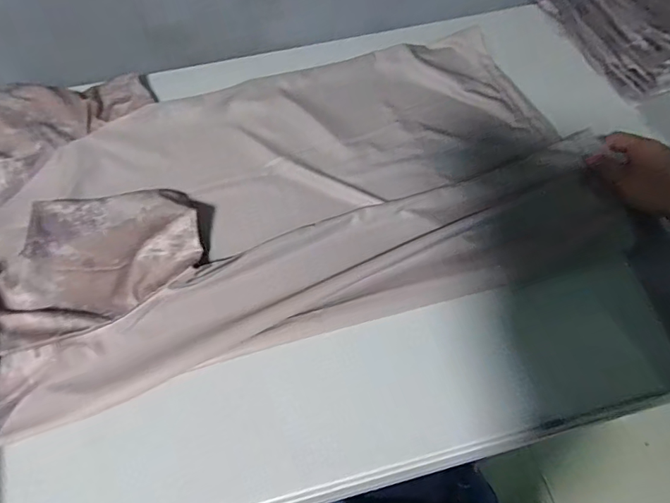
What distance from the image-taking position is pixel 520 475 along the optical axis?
102.7cm

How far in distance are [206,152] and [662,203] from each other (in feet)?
1.696

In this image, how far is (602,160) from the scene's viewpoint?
52.2 cm

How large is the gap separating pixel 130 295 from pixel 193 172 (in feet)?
0.608

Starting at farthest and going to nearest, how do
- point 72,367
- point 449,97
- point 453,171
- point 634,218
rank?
point 449,97
point 453,171
point 634,218
point 72,367

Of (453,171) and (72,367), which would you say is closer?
(72,367)

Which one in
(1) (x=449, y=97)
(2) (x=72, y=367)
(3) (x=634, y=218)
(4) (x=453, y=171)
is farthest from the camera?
(1) (x=449, y=97)

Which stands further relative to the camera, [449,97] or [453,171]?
[449,97]

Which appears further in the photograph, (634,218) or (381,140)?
(381,140)

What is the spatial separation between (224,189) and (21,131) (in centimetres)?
26.3

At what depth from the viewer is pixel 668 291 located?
452 millimetres

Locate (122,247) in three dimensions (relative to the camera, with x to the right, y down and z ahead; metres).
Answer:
(-0.237, -0.005, 0.506)

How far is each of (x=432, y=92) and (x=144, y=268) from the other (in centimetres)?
44.2

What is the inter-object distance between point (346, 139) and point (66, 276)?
364 millimetres

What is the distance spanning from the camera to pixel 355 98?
63.1 centimetres

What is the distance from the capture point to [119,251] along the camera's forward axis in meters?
0.504

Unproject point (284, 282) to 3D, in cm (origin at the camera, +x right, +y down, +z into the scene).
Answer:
(-5.2, 3.2, 47.2)

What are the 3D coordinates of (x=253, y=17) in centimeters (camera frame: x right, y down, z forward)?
(-11.7, -33.5, 65.8)

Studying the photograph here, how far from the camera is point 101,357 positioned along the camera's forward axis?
1.441 ft

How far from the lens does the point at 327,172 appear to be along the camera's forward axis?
57.6cm

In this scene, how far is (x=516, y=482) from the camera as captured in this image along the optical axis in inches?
40.36

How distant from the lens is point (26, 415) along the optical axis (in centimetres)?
40.6

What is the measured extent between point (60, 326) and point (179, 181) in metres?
0.212
